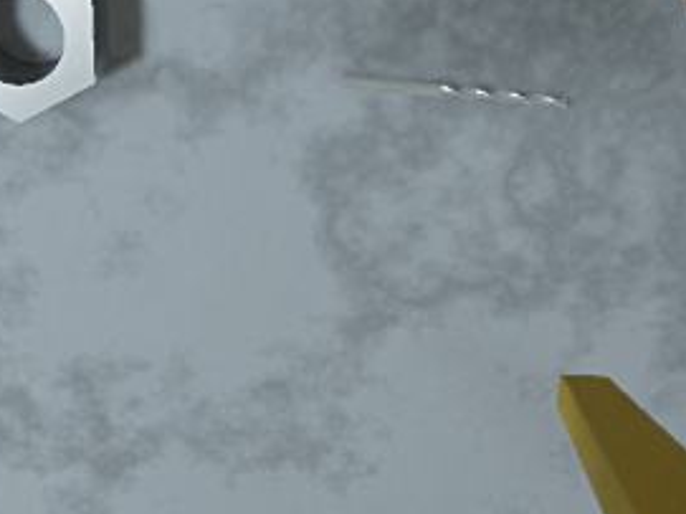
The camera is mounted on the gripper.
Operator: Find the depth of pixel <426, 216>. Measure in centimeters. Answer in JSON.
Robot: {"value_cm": 30.8}
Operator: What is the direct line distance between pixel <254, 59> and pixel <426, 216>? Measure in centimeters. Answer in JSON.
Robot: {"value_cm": 6.4}
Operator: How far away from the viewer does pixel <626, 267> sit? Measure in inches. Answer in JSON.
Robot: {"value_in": 12.4}
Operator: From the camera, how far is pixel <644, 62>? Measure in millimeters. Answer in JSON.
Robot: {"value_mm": 290}
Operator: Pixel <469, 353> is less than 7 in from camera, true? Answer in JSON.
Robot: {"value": false}
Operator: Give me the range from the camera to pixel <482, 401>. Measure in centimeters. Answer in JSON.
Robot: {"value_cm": 33.5}
